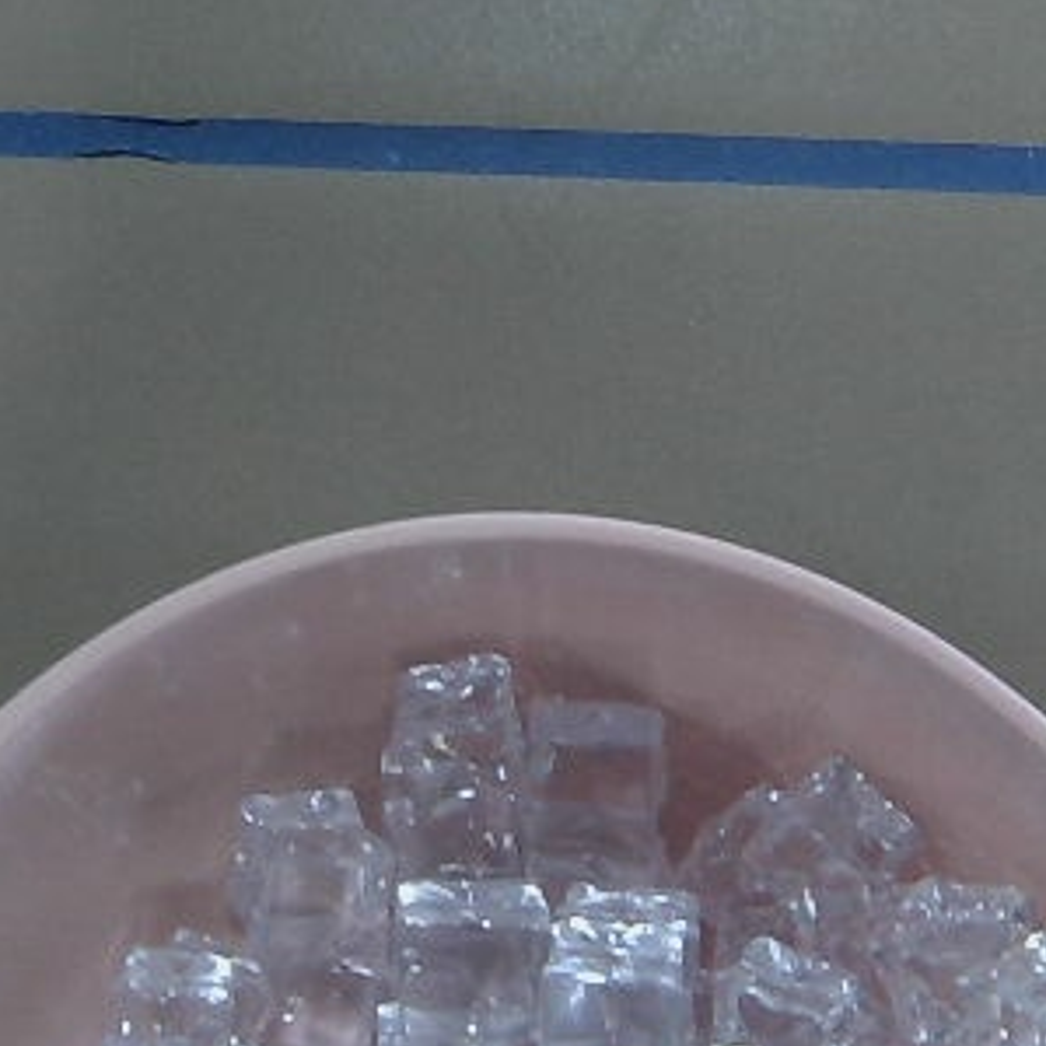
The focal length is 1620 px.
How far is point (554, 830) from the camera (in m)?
0.27
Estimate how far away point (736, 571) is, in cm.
21.6
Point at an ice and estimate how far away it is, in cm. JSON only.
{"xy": [620, 967], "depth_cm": 24.9}
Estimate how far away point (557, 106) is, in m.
0.33
